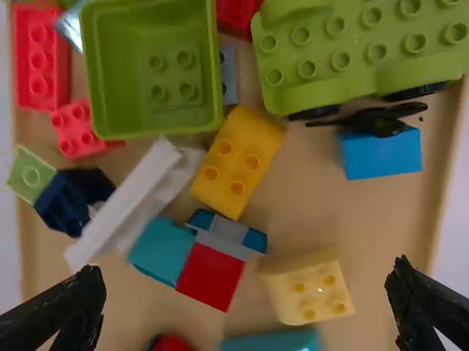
Q: Which direction, left or right, must x grow across the image so that the deeper yellow studded block @ (248, 140) gets a smaller x than the glossy blue block @ (368, 156)? Answer in JSON.
A: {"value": "right"}
Q: If the glossy blue block @ (368, 156) rolls and bumps the deeper yellow studded block @ (248, 140), does the deeper yellow studded block @ (248, 140) get pushed left or right as the camera sees it? Answer in JSON.
A: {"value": "left"}
